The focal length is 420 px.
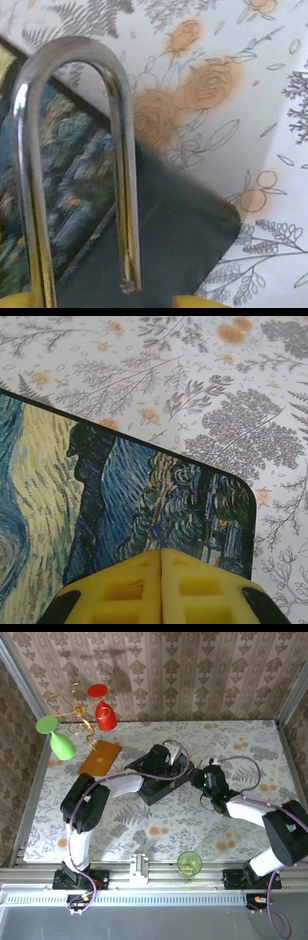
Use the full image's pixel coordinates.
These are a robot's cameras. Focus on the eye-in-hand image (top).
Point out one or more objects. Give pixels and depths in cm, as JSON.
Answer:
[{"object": "silvery shackle", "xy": [74, 74], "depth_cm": 26.3}]

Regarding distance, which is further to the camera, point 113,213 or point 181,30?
point 181,30

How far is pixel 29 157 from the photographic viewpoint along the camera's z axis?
67mm

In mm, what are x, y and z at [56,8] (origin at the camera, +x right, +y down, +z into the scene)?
(-78, -116, 326)

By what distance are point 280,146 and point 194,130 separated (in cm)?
4.5

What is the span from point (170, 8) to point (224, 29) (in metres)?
0.045

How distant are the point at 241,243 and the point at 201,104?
0.245 feet

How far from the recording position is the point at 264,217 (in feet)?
0.612

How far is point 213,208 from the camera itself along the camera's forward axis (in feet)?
0.567

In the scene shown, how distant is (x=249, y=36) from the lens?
221mm

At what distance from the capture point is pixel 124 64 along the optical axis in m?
0.264

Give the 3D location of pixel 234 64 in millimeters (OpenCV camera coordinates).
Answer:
(40, -46, 220)

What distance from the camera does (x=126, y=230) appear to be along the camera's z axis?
91mm

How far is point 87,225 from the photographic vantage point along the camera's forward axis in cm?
12.5

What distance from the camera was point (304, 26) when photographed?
207 millimetres

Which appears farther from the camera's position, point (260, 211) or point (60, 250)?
point (260, 211)

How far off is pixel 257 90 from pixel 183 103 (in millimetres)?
39

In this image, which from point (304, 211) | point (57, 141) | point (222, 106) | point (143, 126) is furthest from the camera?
point (143, 126)
